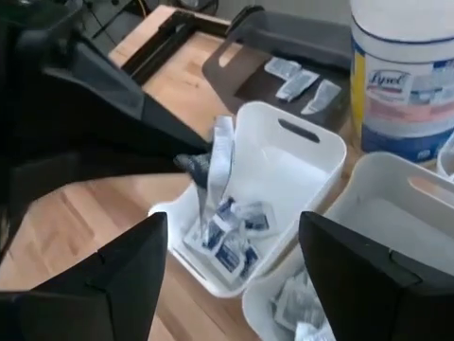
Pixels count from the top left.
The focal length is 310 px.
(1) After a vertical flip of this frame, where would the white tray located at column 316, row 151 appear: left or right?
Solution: Right.
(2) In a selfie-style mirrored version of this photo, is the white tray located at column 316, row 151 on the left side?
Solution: Yes.
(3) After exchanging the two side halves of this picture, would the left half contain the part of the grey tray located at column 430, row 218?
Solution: Yes.
